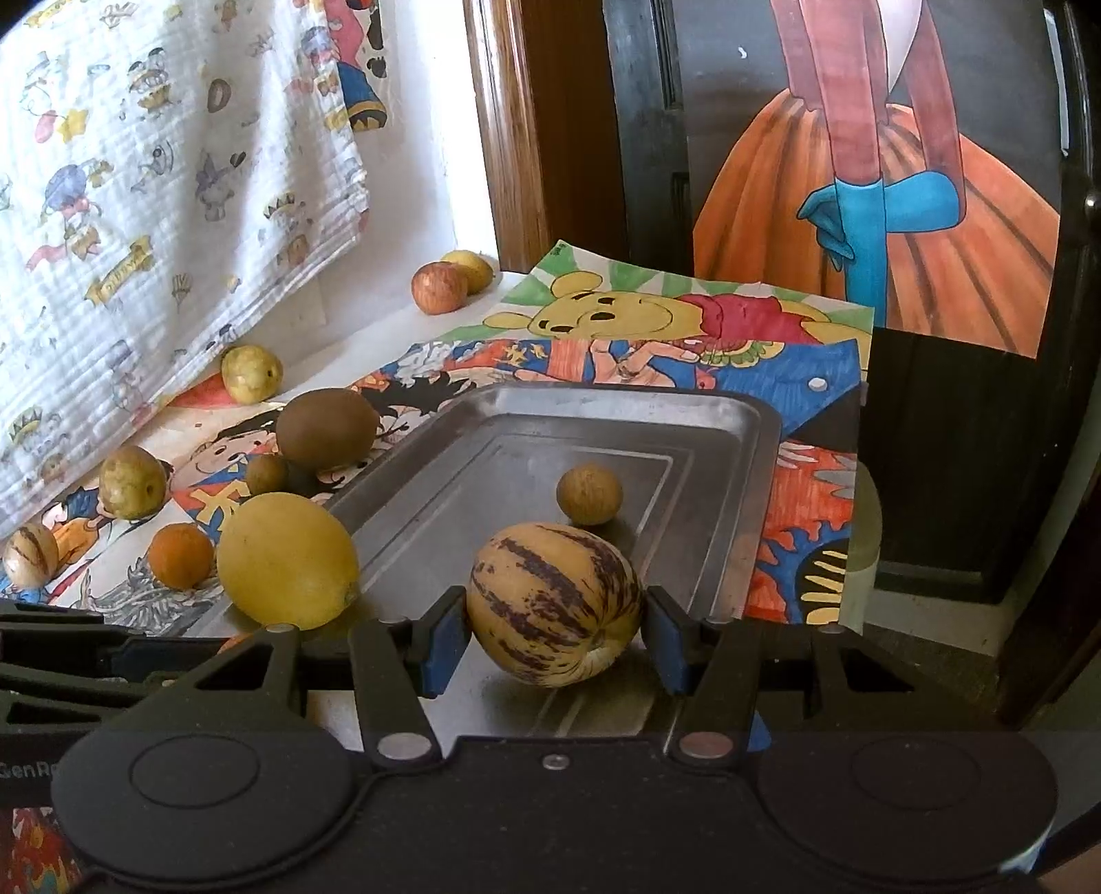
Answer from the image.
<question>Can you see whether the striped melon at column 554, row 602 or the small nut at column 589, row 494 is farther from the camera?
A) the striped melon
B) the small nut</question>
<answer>B) the small nut</answer>
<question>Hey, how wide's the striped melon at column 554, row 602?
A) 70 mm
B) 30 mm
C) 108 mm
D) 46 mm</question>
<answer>D) 46 mm</answer>
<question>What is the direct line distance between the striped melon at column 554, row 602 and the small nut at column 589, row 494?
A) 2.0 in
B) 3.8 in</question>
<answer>B) 3.8 in</answer>
